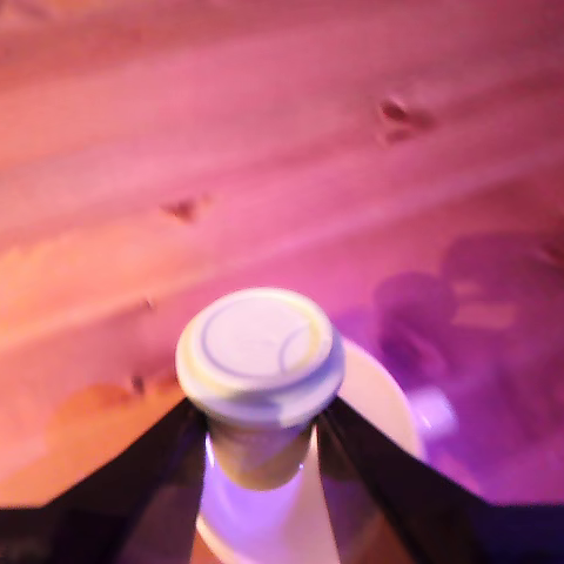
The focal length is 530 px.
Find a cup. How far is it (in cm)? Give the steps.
Location: (261, 353)
Edges: (205, 413), (342, 349)
Apparent span = sqrt((342 - 205)^2 + (413 - 349)^2) = 151 px
Physical span ≈ 2.9 cm
Distance = focal length * physical span / apparent span = 530 * 2.9 / 151 = 10.2 cm
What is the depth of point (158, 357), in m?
0.254
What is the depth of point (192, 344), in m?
0.103
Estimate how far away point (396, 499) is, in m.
0.080
